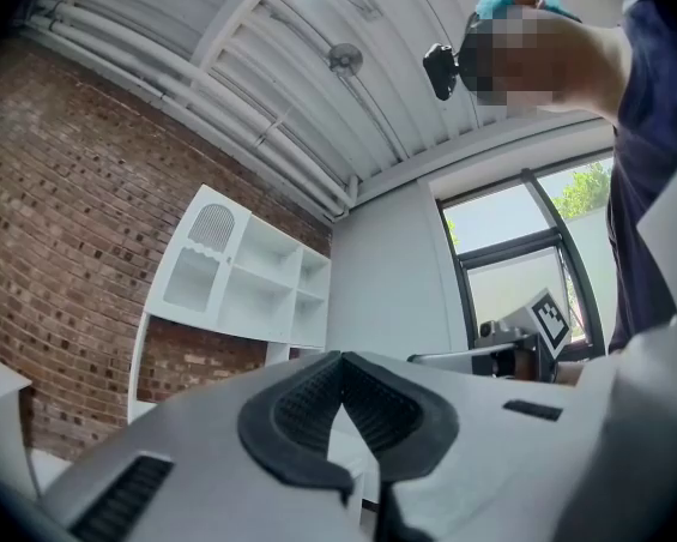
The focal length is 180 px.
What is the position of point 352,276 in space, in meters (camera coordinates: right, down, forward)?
(0.129, 0.049, 1.615)

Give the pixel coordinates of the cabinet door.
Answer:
(195, 262)

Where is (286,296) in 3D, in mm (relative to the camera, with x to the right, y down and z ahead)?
(-318, 160, 1091)

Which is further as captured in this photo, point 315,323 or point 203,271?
point 315,323

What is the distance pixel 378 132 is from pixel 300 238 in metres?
1.196

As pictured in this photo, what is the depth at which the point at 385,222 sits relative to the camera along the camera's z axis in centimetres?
160.4

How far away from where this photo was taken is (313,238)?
70.43 inches

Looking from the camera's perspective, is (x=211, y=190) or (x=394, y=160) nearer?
(x=211, y=190)

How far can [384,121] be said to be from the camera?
1.216 metres

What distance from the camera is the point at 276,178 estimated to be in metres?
1.465

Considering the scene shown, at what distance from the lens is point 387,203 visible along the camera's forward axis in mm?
1672

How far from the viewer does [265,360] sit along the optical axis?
112.8 centimetres

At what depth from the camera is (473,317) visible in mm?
1101

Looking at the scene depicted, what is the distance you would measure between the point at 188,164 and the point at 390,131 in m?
1.590

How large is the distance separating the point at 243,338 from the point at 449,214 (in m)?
2.028

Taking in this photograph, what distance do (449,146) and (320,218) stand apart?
1.463 metres

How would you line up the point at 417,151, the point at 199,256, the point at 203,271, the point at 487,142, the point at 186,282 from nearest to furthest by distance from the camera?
the point at 199,256 → the point at 186,282 → the point at 203,271 → the point at 487,142 → the point at 417,151

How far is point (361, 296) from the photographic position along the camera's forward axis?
147.7cm
